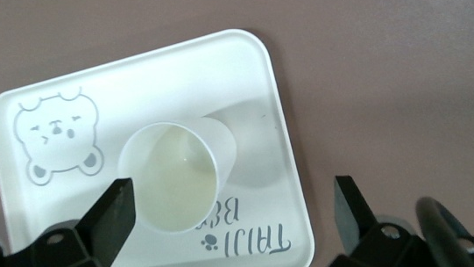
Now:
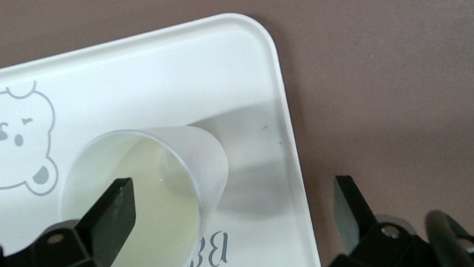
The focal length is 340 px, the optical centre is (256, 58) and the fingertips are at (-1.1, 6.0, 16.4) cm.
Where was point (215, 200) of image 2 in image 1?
[227, 174]
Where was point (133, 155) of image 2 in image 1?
[164, 141]
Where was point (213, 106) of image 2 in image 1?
[222, 101]
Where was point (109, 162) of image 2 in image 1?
[145, 148]
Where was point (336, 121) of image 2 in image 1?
[319, 109]
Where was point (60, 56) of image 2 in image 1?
[100, 67]
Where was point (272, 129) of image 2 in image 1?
[269, 117]
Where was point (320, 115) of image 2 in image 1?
[306, 105]
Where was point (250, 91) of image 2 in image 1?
[250, 89]
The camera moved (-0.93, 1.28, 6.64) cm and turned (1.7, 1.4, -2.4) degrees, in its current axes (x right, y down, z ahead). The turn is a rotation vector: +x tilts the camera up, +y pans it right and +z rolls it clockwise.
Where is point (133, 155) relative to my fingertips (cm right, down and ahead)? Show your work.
Same point in image 1: (164, 141)
Lens distortion: small
Without the rotation = (164, 141) rotated by (-1.7, -1.4, 2.4) degrees = (151, 148)
Shift in x = 151 - 133 = 18 px
Pixels from centre = 151 - 256 = -105 px
Depth = (focal length * move right - pixels from centre * move ahead) / shift = (340 * (-0.93) - (-105) * 6.64) / 18 = (-316.2 - (-697.2)) / 18 = 381 / 18 = 21.2 cm
Right of the camera = (x - centre x) * depth / focal length = (133 - 256) * 21.2 / 340 = -7.7 cm
Down from the camera = (y - centre y) * depth / focal length = (155 - 58) * 21.2 / 340 = 6.0 cm
Offset = (right, down, depth) - fingertips = (-7.7, 6.0, 21.2) - (-1.1, 6.0, 16.4) = (-6.6, 0.0, 4.8) cm
If I closed now, would that point be between the fingertips? no
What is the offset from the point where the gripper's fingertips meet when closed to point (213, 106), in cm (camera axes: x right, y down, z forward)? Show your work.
Same point in image 1: (222, 101)
Lens distortion: small
Without the rotation = (222, 101) rotated by (-1.7, -1.4, 2.4) degrees = (211, 110)
Shift in y = 110 - 106 = 4 px, too small to triangulate
Depth by eye: about 24.2 cm
Right of the camera = (x - centre x) * depth / focal length = (213 - 256) * 24.2 / 340 = -3.1 cm
Down from the camera = (y - centre y) * depth / focal length = (106 - 58) * 24.2 / 340 = 3.4 cm
Offset = (right, down, depth) - fingertips = (-3.1, 3.4, 24.2) - (-1.1, 6.0, 16.4) = (-2.0, -2.6, 7.8) cm
If I closed now, would that point be between the fingertips? no
